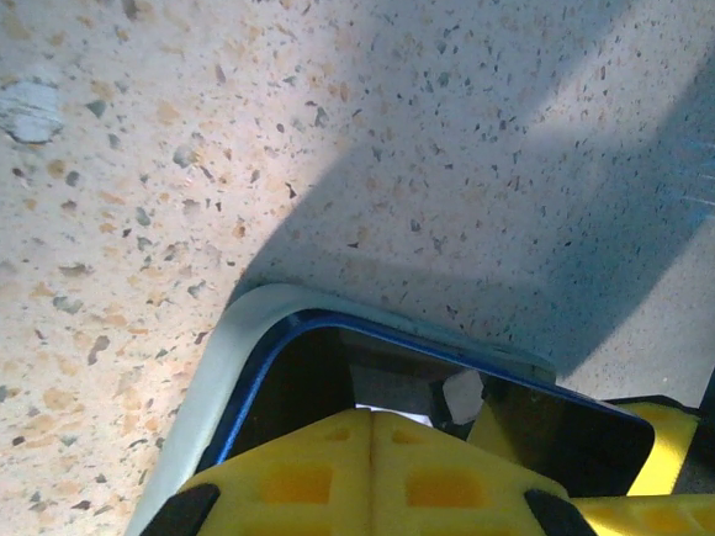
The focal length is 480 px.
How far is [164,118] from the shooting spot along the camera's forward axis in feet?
0.242

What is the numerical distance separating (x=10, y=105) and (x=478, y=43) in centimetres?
9.8

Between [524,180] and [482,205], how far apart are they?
0.022 m

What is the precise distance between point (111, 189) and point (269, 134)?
2.8cm

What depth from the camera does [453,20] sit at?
10.8cm

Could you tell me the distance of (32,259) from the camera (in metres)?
0.068

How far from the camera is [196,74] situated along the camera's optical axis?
0.245 feet

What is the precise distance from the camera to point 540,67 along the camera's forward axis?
0.136 meters

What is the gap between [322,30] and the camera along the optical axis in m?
0.087

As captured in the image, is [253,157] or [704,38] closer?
[253,157]

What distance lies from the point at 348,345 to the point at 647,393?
338 millimetres

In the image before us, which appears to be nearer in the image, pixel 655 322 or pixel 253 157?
pixel 253 157

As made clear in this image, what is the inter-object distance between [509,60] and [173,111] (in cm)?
9.1

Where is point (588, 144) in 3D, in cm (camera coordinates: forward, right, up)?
(16.9, 8.3, 4.4)

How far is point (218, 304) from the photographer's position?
90mm

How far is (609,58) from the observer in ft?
0.528

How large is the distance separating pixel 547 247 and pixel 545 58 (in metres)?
0.065

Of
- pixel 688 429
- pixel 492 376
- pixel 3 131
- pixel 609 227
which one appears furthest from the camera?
pixel 609 227

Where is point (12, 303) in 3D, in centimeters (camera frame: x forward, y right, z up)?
(6.8, -4.9, -0.5)

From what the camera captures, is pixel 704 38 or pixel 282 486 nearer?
pixel 282 486

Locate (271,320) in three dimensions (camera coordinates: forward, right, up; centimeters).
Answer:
(8.5, -1.5, -0.9)

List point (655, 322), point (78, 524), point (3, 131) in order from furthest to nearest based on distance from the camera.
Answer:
point (655, 322), point (78, 524), point (3, 131)

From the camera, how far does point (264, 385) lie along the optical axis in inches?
3.31
